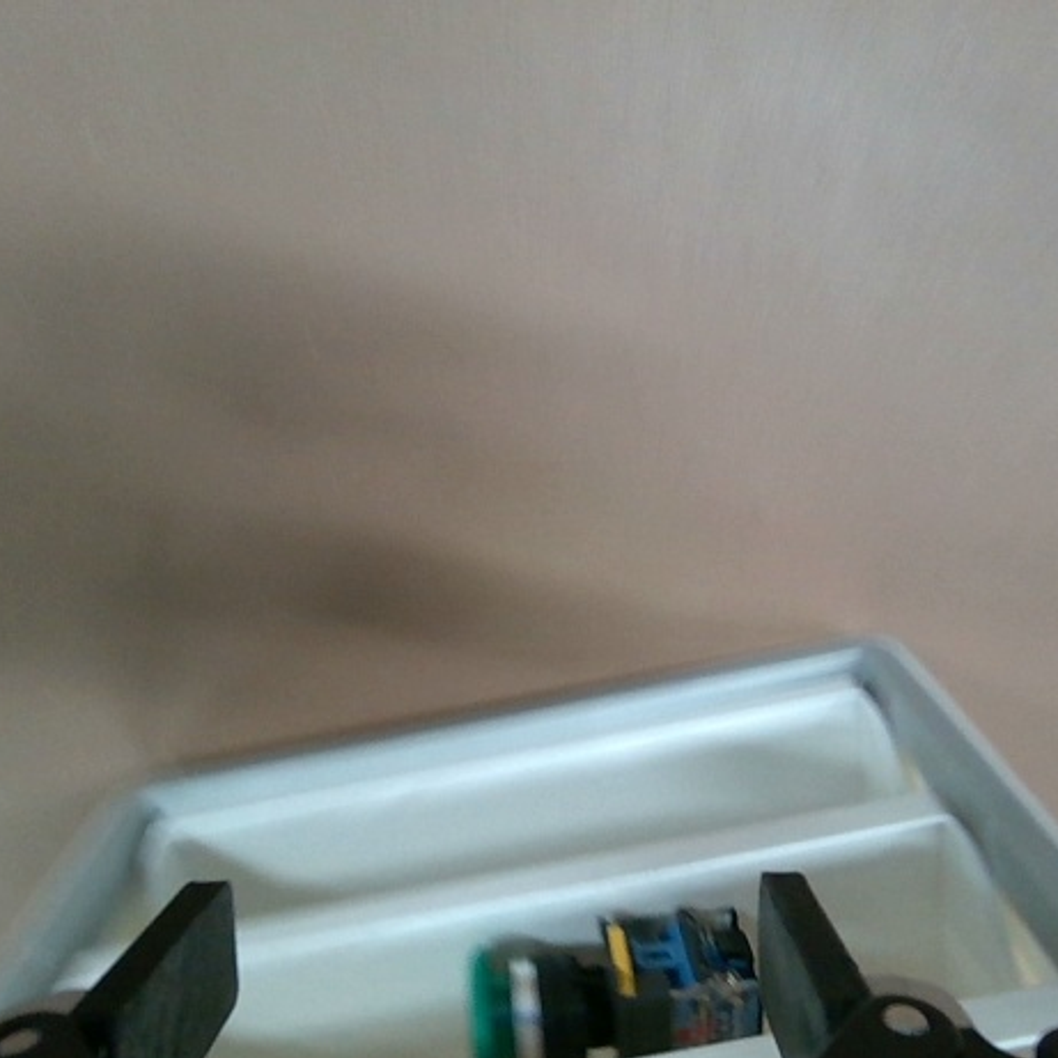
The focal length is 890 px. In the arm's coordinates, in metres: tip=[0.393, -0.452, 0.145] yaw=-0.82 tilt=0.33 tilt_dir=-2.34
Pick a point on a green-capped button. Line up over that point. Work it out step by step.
Green-capped button: at (542, 1013)
Spot straight below the gripper: (517, 564)
Gap right in the image ≈ 0.007 m
Gap up in the image ≈ -0.072 m
Image right, in the arm's axes = (cos(yaw), sin(yaw)) = (cos(-0.82), sin(-0.82)) = (0.682, -0.731)
Image up, in the arm's axes = (-sin(yaw), cos(yaw)) = (0.731, 0.682)
Move = gap right · image right + gap up · image up = 0.007 · (0.682, -0.731) + (-0.072) · (0.731, 0.682) = (-0.048, -0.054) m
New position = tip + move = (0.393, -0.452) + (-0.048, -0.054) = (0.345, -0.506) m
Distance to move = √((-0.048)² + (-0.054)²) = 0.072 m
Lined up to begin with (within 0.02 m)? 0.072 ≥ 0.02, so no
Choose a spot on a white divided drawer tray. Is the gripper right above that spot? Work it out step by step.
White divided drawer tray: at (574, 792)
Spot straight below the gripper: (517, 564)
Gap right in the image ≈ 0.018 m
Gap up in the image ≈ -0.074 m
Image right, in the arm's axes = (cos(yaw), sin(yaw)) = (cos(-0.82), sin(-0.82)) = (0.682, -0.731)
Image up, in the arm's axes = (-sin(yaw), cos(yaw)) = (0.731, 0.682)
Move = gap right · image right + gap up · image up = 0.018 · (0.682, -0.731) + (-0.074) · (0.731, 0.682) = (-0.042, -0.064) m
New position = tip + move = (0.393, -0.452) + (-0.042, -0.064) = (0.351, -0.516) m
Distance to move = √((-0.042)² + (-0.064)²) = 0.077 m
Lined up (within 0.02 m)? 0.077 ≥ 0.02, so no
